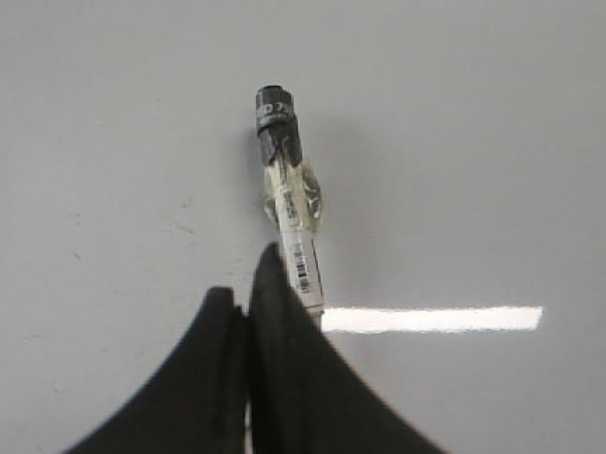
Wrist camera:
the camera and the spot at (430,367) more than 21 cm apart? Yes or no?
yes
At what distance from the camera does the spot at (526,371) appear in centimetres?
Close to 35.1 cm.
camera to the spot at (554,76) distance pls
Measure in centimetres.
That's 38.3 cm.
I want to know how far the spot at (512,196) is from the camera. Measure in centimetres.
About 36.8 cm.
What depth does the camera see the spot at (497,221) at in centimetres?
About 36.5 cm.
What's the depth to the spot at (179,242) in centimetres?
It's 35.3 cm away.
